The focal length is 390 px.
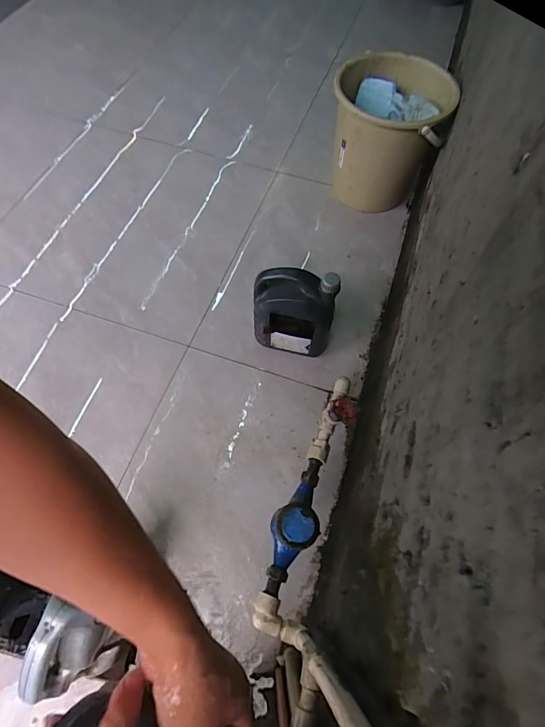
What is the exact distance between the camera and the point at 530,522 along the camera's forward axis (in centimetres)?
23.7

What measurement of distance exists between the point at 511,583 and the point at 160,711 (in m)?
0.26

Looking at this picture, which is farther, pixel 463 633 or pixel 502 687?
pixel 463 633

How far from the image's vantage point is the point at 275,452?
1021mm

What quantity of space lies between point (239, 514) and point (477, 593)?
741 millimetres

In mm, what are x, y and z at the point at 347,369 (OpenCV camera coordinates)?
(217, 18, 1137)

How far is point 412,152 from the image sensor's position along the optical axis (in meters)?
1.30

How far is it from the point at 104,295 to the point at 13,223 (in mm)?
441

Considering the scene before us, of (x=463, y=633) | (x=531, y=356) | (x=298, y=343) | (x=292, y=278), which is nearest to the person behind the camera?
(x=463, y=633)

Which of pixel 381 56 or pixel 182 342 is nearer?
pixel 182 342

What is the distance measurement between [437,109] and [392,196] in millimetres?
356

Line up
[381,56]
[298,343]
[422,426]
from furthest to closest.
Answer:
[381,56]
[298,343]
[422,426]

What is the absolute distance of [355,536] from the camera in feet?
2.24

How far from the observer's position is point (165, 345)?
3.814 ft

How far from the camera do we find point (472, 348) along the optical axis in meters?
0.42

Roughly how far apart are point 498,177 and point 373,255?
860mm

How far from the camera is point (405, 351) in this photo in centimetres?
79.4

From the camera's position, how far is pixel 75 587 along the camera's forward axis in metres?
0.25

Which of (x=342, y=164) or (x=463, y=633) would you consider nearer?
(x=463, y=633)

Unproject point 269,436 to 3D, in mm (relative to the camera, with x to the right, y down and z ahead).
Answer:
(-10, 196, 1041)

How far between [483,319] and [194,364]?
0.85 m

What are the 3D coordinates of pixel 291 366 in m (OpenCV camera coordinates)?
(0.056, 0.011, 1.138)

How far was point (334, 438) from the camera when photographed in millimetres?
1040
